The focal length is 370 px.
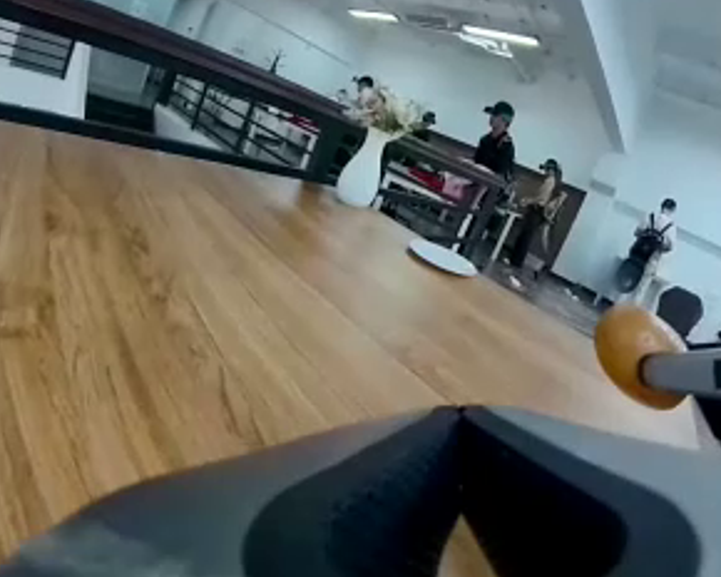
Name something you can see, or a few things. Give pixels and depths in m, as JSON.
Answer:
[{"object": "food", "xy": [630, 351], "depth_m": 0.222}]

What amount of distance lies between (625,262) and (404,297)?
4.677 metres

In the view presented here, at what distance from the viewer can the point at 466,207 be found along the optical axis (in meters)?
2.111

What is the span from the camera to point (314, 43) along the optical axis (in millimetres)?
5496

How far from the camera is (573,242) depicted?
14.929 feet

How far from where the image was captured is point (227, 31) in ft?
17.019

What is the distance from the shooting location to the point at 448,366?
40.1cm

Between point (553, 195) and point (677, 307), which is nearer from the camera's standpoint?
point (677, 307)

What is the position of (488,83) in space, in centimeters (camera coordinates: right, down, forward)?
(183.2, -304.3, 479.3)

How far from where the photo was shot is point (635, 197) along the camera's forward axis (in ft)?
12.946

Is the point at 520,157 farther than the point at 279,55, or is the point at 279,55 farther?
the point at 279,55

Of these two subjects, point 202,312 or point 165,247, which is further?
point 165,247

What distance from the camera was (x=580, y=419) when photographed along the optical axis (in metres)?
0.376

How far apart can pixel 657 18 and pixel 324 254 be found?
444.8 centimetres

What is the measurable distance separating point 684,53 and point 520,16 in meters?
2.142

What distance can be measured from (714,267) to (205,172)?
543.1 cm

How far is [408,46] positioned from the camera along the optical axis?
210.06 inches

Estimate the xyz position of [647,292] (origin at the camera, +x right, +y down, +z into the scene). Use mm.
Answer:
(3538, 178, 3869)
